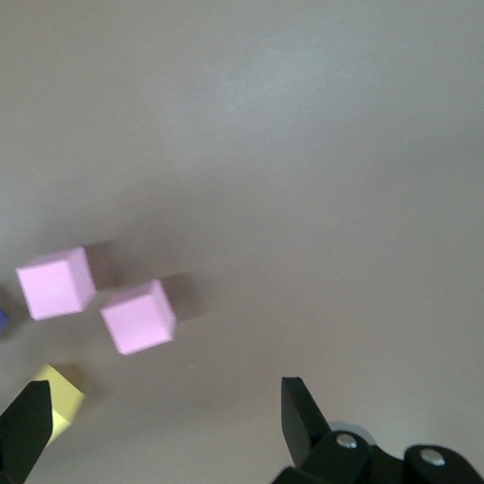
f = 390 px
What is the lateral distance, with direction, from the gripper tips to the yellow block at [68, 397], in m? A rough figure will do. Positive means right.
-0.15
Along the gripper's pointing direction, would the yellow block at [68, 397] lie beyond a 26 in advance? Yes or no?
no
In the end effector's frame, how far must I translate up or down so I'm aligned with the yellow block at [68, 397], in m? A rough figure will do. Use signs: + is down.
0.18
